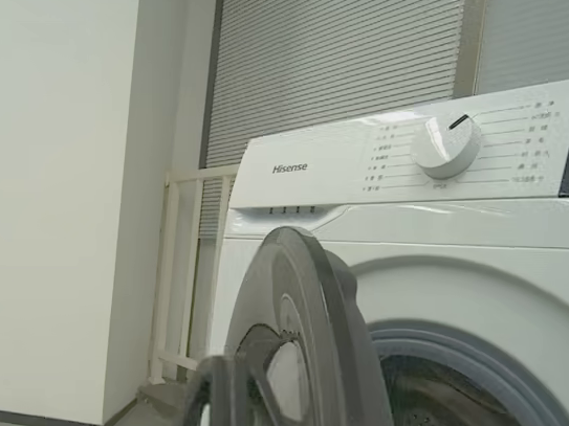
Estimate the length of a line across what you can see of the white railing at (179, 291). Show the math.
Actual span ≈ 78.4 cm
Opposite edges: (163, 380), (202, 170)
Span in the image = √((202 - 163)² + (380 - 170)²) = 214 px
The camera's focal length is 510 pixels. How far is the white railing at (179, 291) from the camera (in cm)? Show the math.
Distance = focal length × actual span / span in the image = 510 × 78.4 / 214 = 186.8 cm
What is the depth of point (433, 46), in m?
1.19
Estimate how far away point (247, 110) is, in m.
1.68
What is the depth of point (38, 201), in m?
1.63
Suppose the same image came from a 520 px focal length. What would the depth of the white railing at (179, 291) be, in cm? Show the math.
Distance = focal length × actual span / span in the image = 520 × 78.4 / 214 = 190.5 cm
